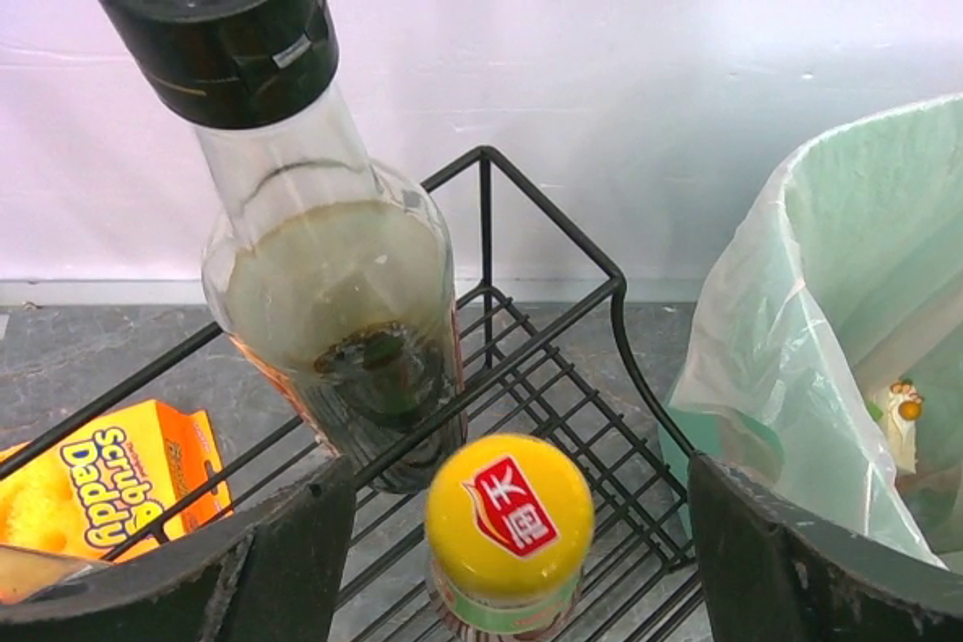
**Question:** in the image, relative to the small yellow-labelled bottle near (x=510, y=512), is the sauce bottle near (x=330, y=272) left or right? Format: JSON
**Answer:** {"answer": "left"}

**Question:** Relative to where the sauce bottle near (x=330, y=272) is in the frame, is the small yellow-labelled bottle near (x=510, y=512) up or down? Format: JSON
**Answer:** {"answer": "down"}

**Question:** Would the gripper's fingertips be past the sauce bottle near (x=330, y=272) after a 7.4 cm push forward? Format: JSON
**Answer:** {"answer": true}

